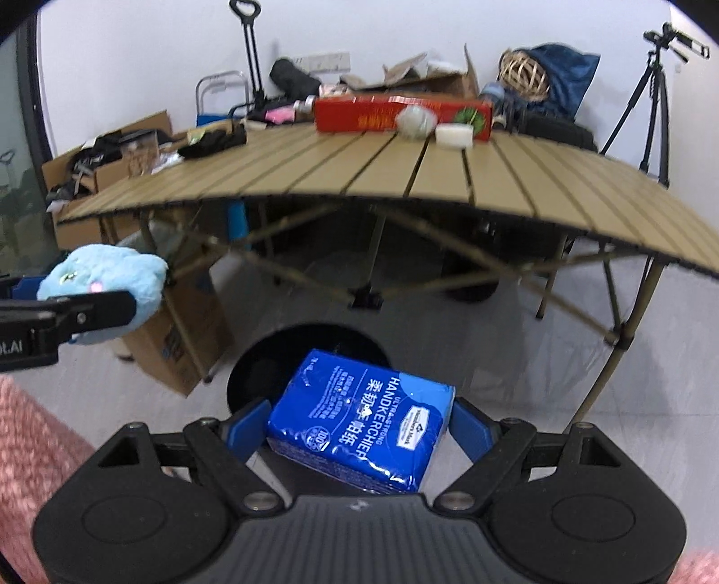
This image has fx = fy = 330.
| distance from camera to the blue handkerchief tissue pack @ x=360, y=422 (cm) | 12.7 |
| proximity winner the round black bin @ x=270, y=364 vs pixel x=470, y=64 | round black bin @ x=270, y=364 |
| closest to lens, pixel x=569, y=365 or pixel x=151, y=528 | pixel x=151, y=528 |
